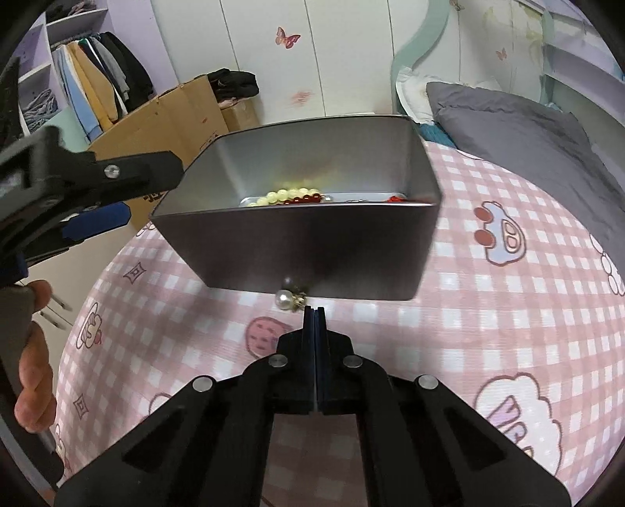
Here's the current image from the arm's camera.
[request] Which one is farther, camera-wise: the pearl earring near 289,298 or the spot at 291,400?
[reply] the pearl earring near 289,298
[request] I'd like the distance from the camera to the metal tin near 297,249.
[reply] roughly 4.1in
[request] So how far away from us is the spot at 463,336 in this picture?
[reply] roughly 4.1in
